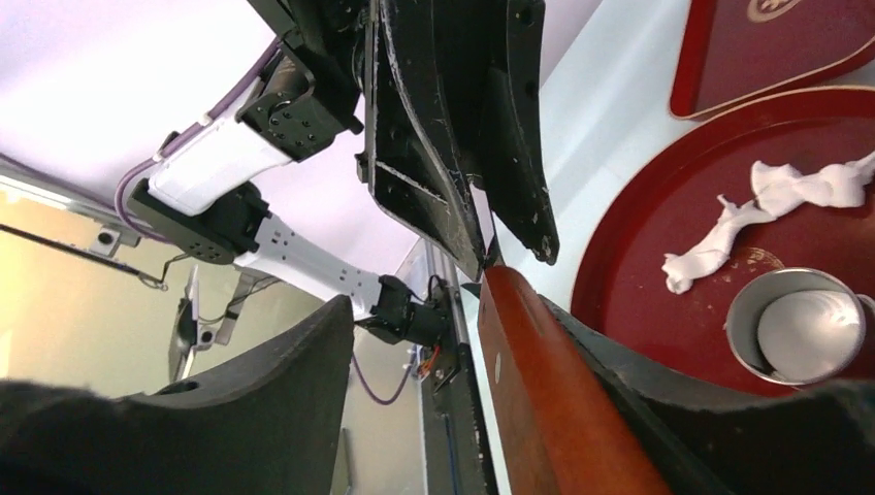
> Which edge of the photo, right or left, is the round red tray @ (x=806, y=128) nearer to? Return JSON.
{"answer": "right"}
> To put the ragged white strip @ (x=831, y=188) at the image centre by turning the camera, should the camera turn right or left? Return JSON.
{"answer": "right"}
